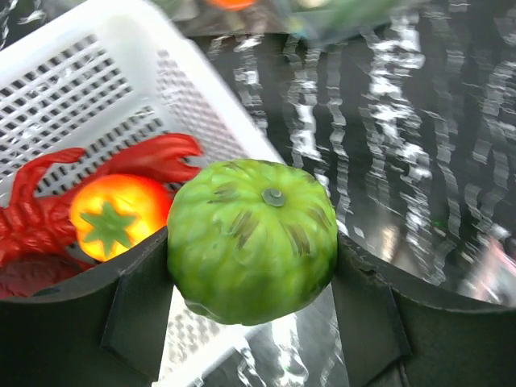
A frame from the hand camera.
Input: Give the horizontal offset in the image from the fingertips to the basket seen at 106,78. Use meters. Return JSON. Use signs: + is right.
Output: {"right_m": -0.135}
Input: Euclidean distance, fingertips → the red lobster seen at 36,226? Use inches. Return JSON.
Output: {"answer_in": 8.8}
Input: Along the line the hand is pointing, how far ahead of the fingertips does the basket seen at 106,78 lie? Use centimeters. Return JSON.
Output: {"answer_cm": 17.7}
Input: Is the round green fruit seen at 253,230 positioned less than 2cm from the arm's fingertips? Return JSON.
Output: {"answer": false}
